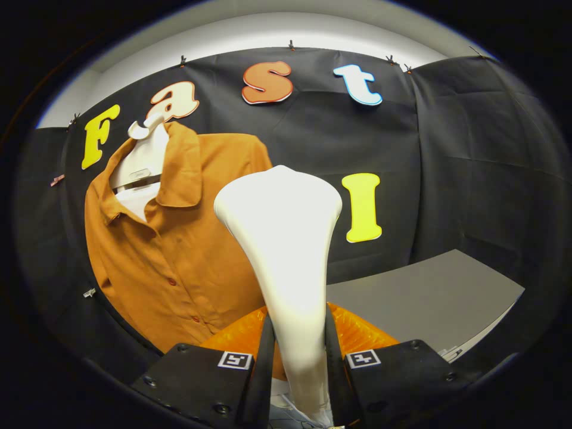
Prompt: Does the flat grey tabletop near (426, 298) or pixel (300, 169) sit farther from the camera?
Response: pixel (300, 169)

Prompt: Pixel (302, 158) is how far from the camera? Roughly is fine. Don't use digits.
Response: sixty-nine centimetres

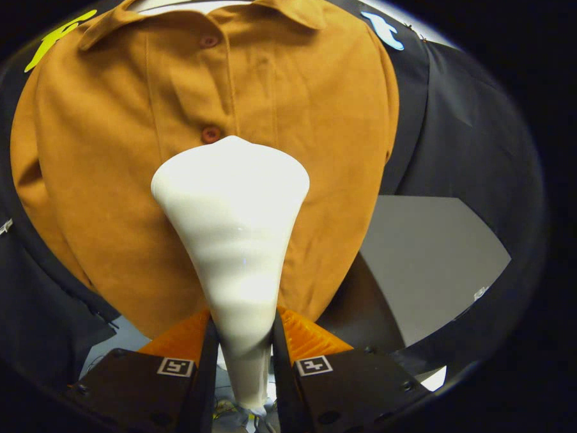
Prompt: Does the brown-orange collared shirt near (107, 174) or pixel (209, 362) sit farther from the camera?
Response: the brown-orange collared shirt near (107, 174)

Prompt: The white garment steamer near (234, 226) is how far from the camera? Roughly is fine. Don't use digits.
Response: eleven centimetres

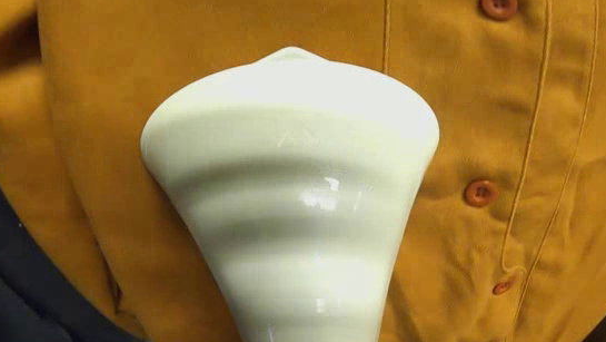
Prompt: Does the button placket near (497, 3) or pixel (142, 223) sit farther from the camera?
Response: pixel (142, 223)

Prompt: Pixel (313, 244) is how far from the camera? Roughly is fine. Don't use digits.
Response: eleven centimetres

